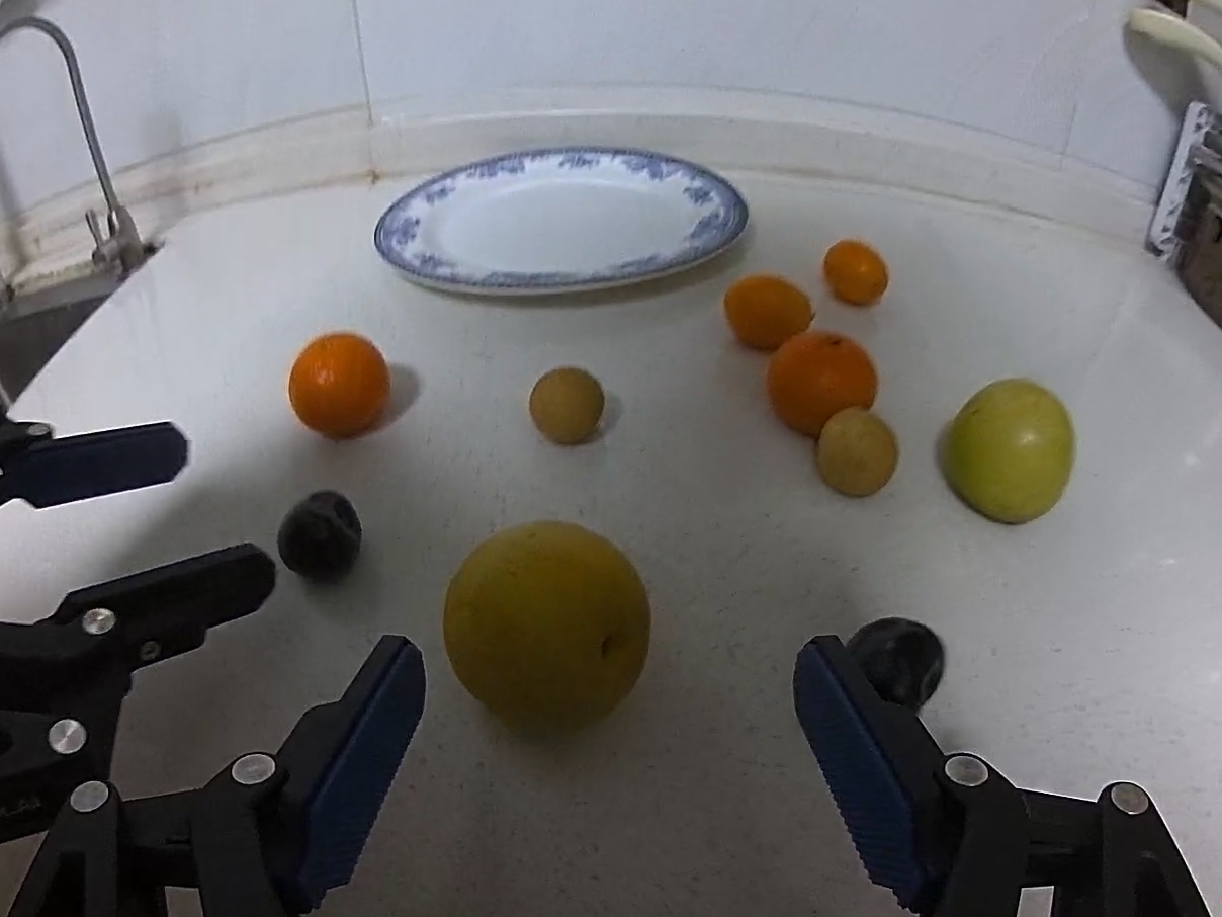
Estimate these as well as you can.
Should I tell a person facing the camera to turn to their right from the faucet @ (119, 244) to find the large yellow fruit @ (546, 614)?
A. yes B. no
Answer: B
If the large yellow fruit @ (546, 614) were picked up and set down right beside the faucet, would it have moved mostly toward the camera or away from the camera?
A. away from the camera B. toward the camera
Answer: A
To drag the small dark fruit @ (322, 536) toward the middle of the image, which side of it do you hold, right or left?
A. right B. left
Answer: A
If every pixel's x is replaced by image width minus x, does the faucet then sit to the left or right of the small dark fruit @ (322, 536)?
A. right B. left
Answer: A
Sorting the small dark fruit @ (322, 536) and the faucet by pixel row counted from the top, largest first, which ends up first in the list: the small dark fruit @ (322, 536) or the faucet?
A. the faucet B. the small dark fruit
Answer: B
